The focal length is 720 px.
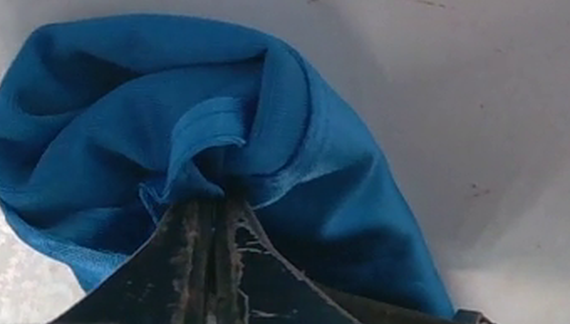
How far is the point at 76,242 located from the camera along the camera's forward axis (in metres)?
0.141

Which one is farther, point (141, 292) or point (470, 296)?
point (470, 296)

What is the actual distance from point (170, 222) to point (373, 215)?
2.72 inches

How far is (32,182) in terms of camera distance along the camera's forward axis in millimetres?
138

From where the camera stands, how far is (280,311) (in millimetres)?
84

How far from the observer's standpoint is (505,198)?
0.682 ft

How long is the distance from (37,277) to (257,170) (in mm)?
84

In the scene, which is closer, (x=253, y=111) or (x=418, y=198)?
(x=253, y=111)

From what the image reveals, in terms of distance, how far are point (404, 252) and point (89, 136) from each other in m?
0.084

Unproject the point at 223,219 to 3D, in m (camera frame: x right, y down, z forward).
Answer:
(-0.011, 0.009, 0.121)

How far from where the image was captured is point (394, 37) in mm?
159

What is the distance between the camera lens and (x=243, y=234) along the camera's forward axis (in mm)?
113

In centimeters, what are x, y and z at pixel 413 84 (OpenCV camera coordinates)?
(2.9, -1.8, 17.0)

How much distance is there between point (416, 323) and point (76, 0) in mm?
100

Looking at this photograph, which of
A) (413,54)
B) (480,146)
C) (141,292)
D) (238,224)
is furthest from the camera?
(480,146)

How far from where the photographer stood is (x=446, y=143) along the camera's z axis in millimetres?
187

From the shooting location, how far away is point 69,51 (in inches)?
5.32

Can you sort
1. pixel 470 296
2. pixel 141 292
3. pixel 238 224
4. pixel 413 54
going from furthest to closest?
pixel 470 296 > pixel 413 54 > pixel 238 224 > pixel 141 292

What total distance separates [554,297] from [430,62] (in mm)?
121

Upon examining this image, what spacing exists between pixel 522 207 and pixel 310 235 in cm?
7.3

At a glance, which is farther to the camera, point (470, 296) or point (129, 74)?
point (470, 296)

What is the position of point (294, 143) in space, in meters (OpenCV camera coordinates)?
(0.001, -0.004, 0.135)

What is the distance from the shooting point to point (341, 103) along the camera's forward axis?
0.152 meters
